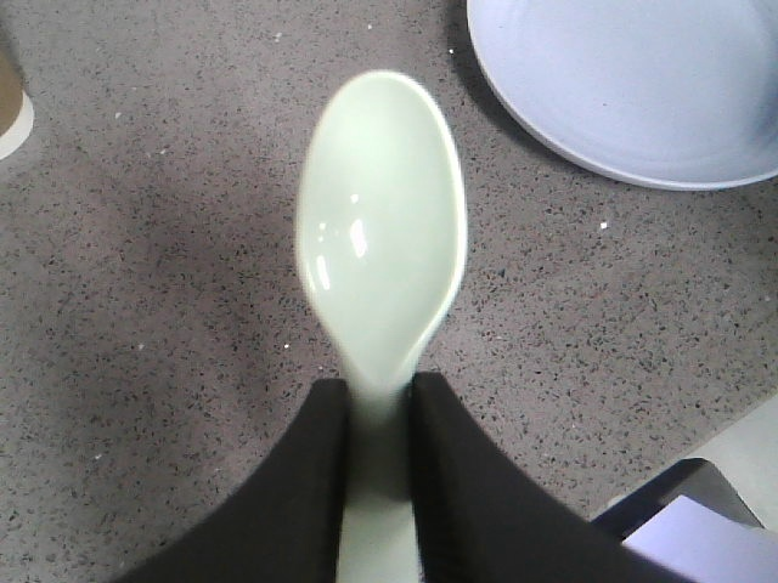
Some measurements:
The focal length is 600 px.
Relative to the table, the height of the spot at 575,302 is 0 mm.
